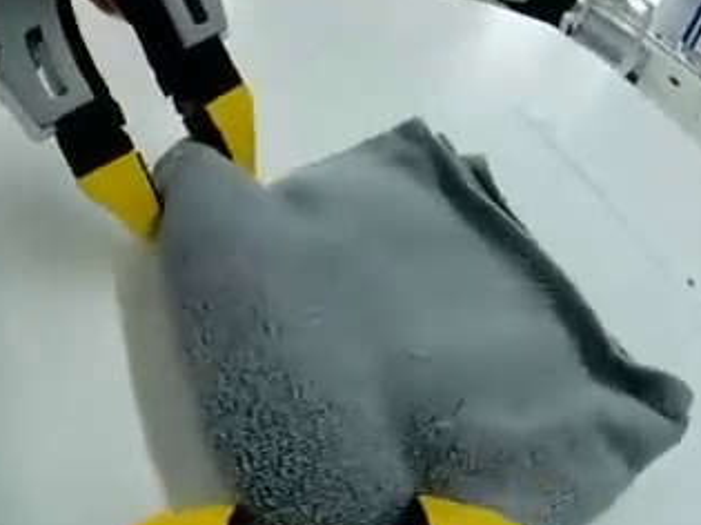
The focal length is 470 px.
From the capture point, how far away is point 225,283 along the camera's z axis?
0.15 metres

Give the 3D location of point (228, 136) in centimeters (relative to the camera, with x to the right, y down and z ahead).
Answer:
(-4.8, -5.1, 18.1)

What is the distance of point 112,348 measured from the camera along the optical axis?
0.495 ft

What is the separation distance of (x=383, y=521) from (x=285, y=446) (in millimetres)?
33

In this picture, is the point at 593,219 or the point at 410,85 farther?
the point at 410,85

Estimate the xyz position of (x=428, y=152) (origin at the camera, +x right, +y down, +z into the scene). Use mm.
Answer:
(40, -56, 235)

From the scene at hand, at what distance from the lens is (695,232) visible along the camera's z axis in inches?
15.56

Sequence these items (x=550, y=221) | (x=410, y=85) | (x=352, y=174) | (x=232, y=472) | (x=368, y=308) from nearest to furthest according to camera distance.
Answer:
(x=232, y=472), (x=368, y=308), (x=352, y=174), (x=550, y=221), (x=410, y=85)

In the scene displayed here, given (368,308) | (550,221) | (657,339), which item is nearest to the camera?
(368,308)

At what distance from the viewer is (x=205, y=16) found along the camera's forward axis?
0.532 feet

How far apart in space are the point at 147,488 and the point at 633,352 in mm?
249

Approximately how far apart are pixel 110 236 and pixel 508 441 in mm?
174

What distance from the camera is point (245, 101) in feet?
0.59

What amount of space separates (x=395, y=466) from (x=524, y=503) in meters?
0.05

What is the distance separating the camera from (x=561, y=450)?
0.453ft

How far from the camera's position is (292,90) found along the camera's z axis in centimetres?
31.4

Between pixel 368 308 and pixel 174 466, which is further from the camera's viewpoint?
pixel 368 308

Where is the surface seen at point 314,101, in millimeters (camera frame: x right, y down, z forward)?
(-23, -111, 312)

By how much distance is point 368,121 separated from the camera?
0.31 m

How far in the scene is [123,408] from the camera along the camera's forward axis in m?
0.14

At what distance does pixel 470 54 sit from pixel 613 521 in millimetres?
500

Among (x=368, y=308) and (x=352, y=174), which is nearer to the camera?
(x=368, y=308)

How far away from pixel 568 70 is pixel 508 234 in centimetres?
60.3
